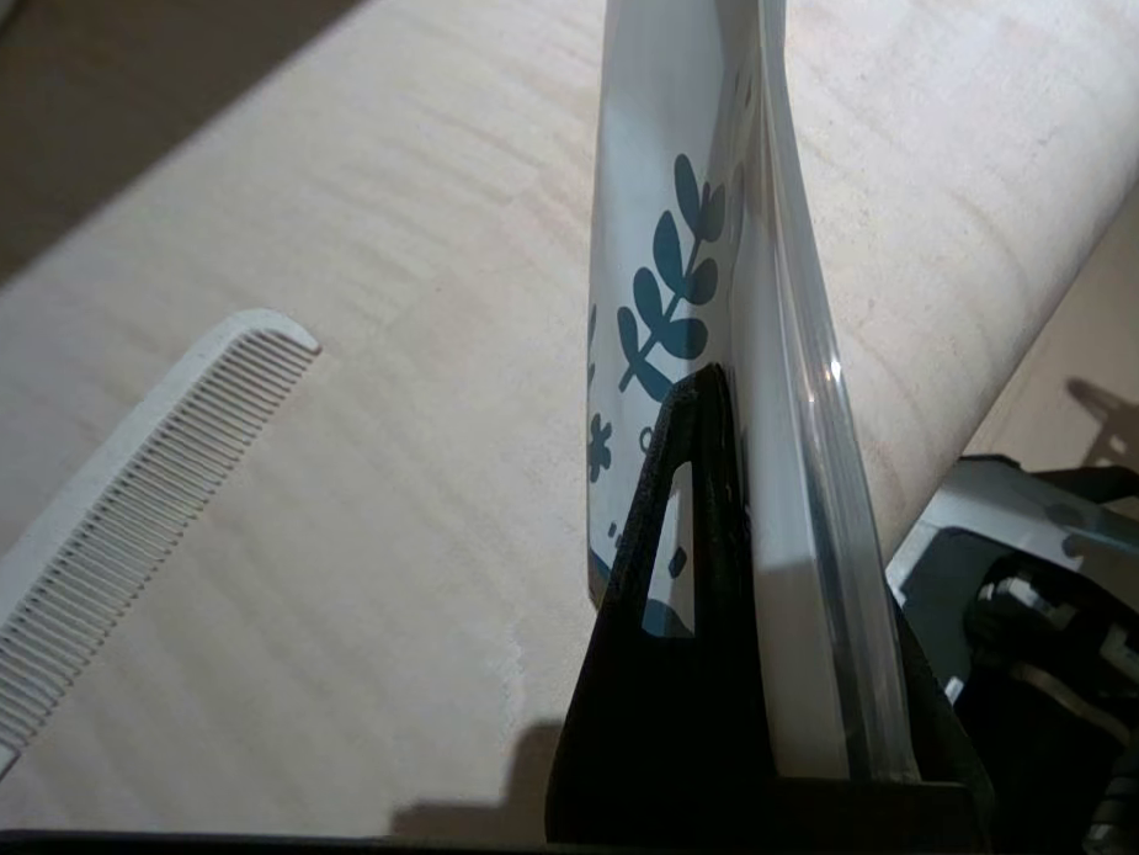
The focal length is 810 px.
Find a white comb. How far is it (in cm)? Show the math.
Position in the image: (116, 535)
Opposite edges: (19, 541), (123, 618)
Apparent size = sqrt((123 - 19)^2 + (618 - 541)^2) = 129 px
Physical size: about 2.8 cm
Distance = focal length * physical size / apparent size = 810 * 2.8 / 129 = 17.6 cm
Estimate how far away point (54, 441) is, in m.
0.18
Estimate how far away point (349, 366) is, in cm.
18.7
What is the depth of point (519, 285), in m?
0.20
